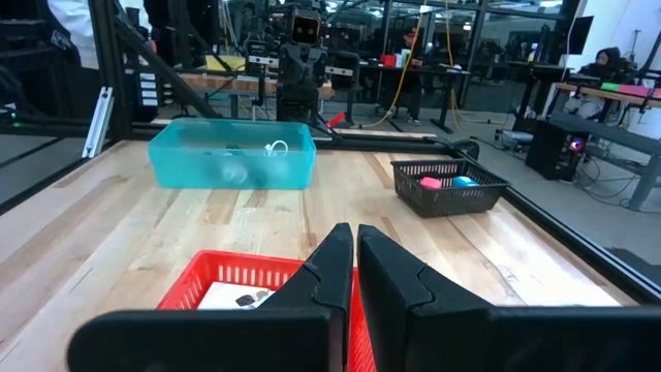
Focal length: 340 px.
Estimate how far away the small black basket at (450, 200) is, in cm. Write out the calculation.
Real size ~ 16.1 cm
Edge pixels: (396, 188), (504, 188)
Size in the image = 504 - 396 = 108 px
Distance = focal length * real size / size in the image = 340 * 16.1 / 108 = 50.7 cm
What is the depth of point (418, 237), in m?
0.446
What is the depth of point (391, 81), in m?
4.215
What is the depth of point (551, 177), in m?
3.137
